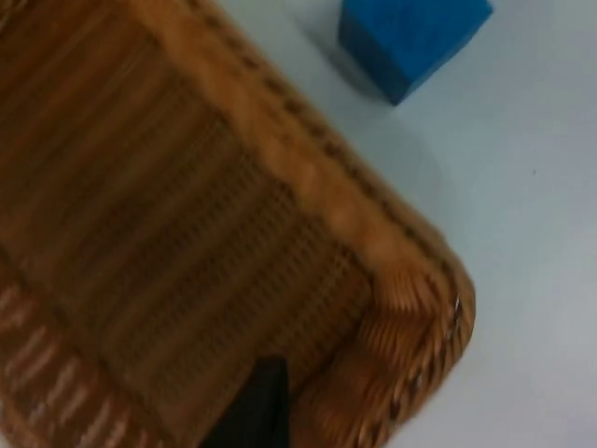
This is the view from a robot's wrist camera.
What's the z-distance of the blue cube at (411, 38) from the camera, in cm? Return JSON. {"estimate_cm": 26.8}
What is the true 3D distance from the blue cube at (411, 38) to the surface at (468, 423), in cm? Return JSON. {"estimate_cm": 19.5}
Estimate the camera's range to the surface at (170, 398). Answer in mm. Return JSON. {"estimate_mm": 290}
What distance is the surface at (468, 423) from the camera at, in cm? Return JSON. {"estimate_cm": 30.0}
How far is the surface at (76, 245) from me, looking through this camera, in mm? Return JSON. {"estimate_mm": 293}
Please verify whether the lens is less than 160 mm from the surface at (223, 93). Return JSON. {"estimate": false}
